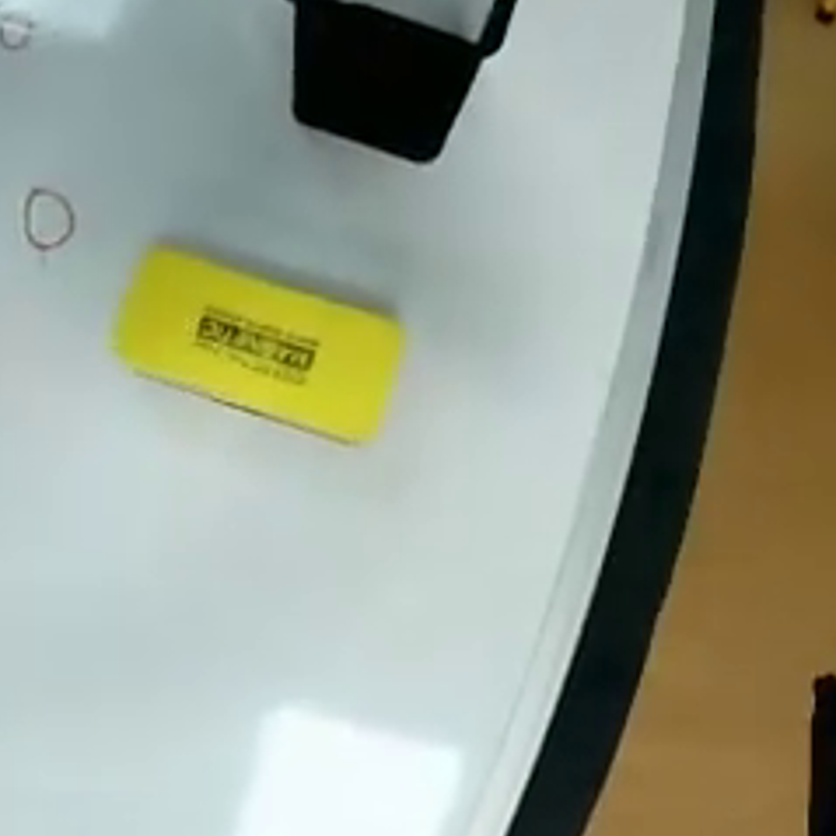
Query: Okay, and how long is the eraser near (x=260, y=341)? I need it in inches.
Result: 4.3 inches
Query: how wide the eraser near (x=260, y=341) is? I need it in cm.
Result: 5.0 centimeters
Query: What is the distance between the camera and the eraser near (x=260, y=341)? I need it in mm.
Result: 275 millimeters
